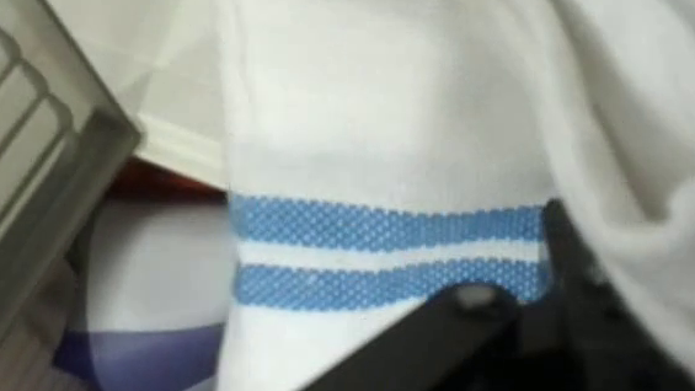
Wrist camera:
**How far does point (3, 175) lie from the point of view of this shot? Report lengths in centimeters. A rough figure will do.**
21 cm

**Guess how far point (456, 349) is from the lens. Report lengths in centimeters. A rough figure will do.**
11 cm

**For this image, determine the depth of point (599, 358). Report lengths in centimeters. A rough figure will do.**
10 cm

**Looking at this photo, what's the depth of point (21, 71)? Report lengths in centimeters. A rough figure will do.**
21 cm

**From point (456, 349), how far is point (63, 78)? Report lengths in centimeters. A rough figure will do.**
14 cm

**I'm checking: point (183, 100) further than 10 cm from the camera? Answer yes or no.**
yes

